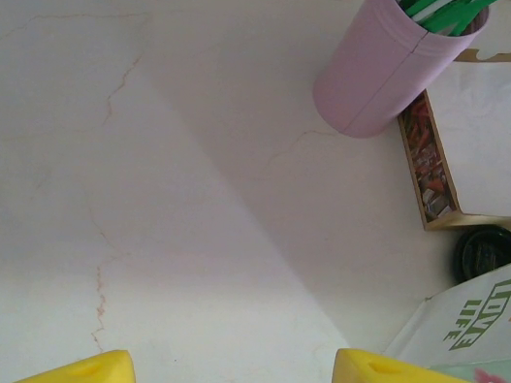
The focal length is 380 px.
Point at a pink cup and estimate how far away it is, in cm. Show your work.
Position in the image: (387, 58)
Endpoints: (357, 14), (427, 85)
Size in pixels = sqrt((427 - 357)^2 + (85 - 14)^2) = 100 px
Real size: about 9.8 cm
Distance = focal length * real size / size in pixels = 380 * 9.8 / 100 = 37.2 cm
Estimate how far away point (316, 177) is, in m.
0.43
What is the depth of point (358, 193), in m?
0.43
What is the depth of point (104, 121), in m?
0.40
